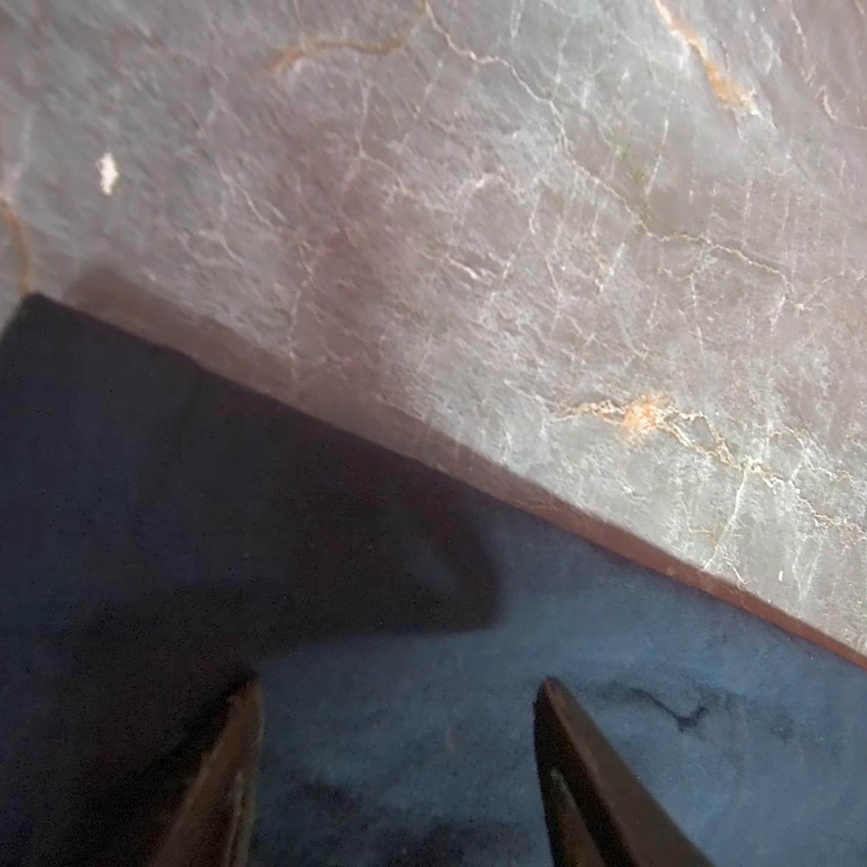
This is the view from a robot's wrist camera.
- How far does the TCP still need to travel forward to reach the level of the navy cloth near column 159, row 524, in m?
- The navy cloth near column 159, row 524 is 0.010 m ahead.
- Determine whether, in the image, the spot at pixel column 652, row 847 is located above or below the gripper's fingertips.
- The spot at pixel column 652, row 847 appears below the gripper's fingertips in the image.
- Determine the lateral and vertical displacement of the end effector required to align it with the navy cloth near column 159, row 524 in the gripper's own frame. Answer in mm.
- The gripper should go 42 mm left and 34 mm up.
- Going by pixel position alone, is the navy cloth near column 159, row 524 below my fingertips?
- No.
